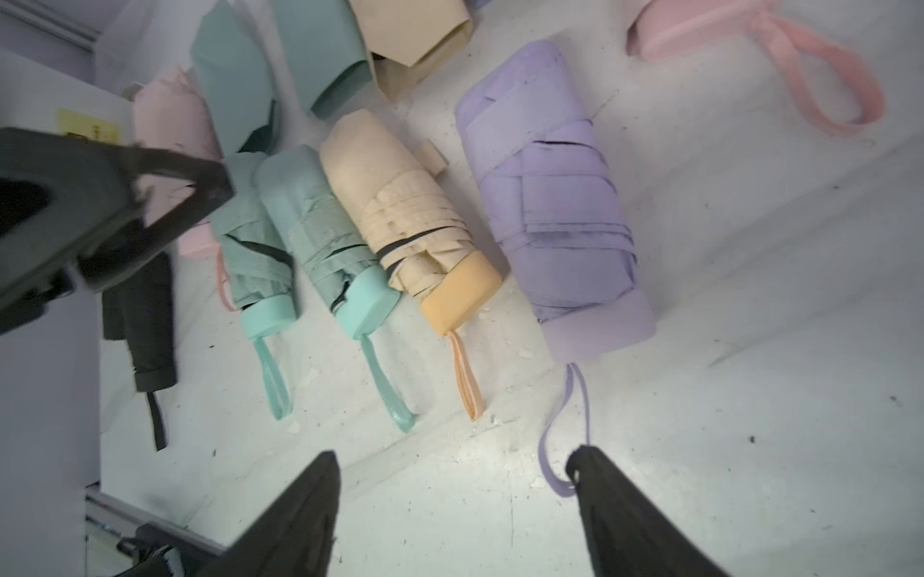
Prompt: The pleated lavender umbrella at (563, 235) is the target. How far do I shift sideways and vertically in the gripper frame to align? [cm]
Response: 5.5 centimetres right and 3.3 centimetres up

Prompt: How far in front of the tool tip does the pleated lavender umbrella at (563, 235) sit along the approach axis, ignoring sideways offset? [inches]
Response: 4.0 inches

